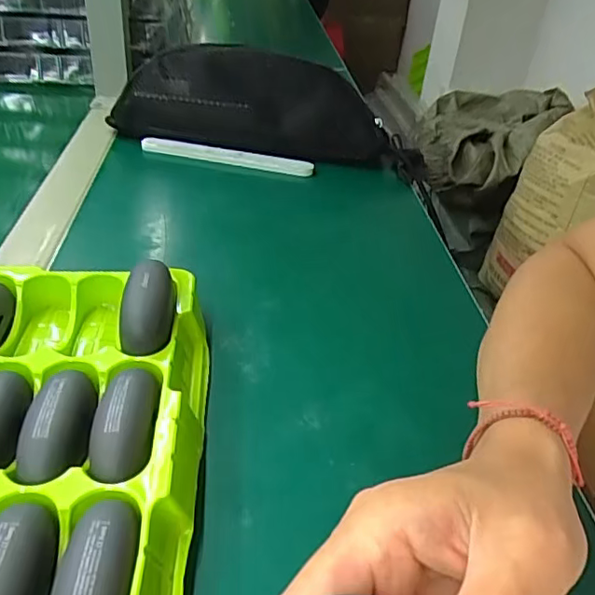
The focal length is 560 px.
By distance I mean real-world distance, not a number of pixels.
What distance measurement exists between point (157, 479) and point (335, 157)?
0.43 meters

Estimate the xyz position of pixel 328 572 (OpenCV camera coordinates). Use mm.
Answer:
(9, 77, 158)

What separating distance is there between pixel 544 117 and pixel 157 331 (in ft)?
4.39

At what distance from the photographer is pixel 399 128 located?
1.95 metres

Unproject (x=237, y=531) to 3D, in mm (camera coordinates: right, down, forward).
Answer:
(-26, 101, 245)

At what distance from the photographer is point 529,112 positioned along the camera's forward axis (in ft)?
4.76

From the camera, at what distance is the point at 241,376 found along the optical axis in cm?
32.3

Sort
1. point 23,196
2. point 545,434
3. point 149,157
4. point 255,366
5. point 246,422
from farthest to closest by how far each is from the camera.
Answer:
point 23,196 → point 149,157 → point 255,366 → point 246,422 → point 545,434

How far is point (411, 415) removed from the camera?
0.31 metres

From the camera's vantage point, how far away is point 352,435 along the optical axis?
297mm

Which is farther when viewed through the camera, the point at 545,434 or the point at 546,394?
the point at 546,394

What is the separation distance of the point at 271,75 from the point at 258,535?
441mm

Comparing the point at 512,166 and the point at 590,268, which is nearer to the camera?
the point at 590,268

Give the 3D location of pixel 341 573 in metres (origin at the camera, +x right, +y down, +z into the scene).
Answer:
(0.012, 0.077, 0.158)

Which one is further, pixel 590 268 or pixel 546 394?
pixel 590 268

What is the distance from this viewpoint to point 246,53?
533 mm

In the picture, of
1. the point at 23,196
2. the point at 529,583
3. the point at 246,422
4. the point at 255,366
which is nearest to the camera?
the point at 529,583

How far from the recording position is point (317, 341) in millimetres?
362

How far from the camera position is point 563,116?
135.0 cm

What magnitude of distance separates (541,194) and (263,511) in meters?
1.11

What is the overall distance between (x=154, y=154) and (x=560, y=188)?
0.88 metres

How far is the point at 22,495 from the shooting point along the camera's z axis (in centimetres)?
22.2

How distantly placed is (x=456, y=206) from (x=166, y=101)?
3.829 feet
